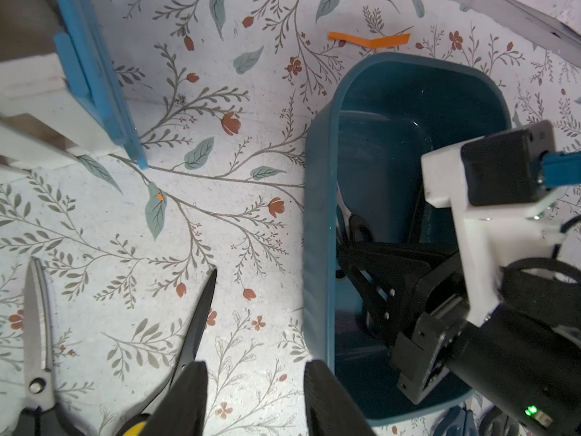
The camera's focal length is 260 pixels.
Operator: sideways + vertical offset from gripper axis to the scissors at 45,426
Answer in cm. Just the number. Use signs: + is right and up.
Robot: (-15.3, -11.0)
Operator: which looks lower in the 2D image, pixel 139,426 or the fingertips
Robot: pixel 139,426
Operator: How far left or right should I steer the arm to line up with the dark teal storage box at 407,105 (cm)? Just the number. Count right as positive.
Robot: 13.2
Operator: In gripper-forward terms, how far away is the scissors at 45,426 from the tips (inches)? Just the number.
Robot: 1.6
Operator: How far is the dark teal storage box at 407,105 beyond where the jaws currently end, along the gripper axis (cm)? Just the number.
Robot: 19.8
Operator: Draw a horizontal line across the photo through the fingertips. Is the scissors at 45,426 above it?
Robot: no
